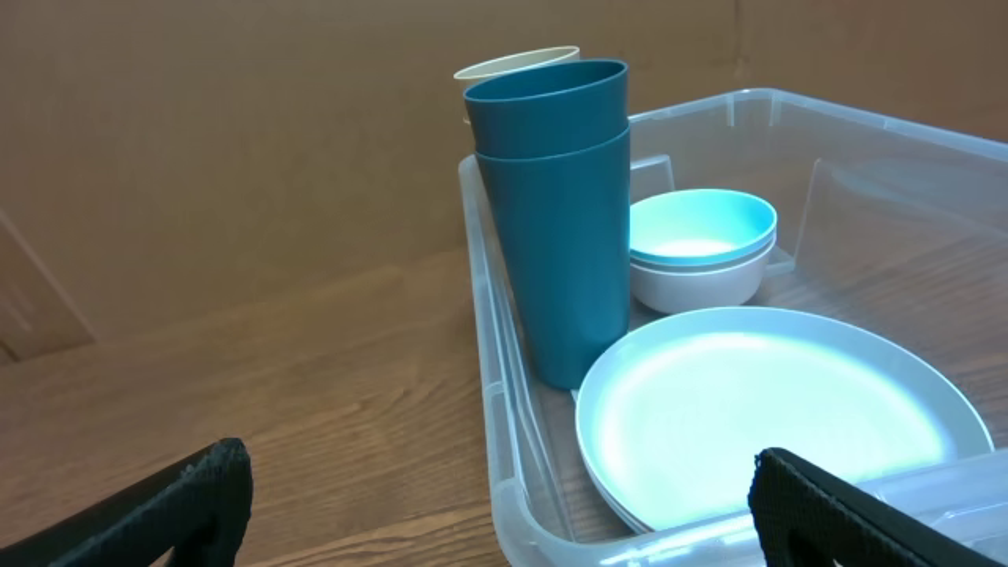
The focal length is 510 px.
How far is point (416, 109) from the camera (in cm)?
54.5
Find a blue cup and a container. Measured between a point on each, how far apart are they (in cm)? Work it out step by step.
Blue cup: at (547, 111), depth ≈ 24.3 cm
Container: at (884, 186), depth ≈ 33.0 cm
Offset across the image ≈ 22.8 cm
Depth offset = 33.0 - 24.3 = 8.7 cm
Straight-line distance = √(offset across the image² + depth offset²) = √(22.8² + 8.7²) = 24.4 cm
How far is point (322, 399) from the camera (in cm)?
41.4
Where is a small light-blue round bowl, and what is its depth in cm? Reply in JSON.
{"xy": [698, 227], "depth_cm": 43.7}
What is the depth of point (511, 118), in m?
0.249
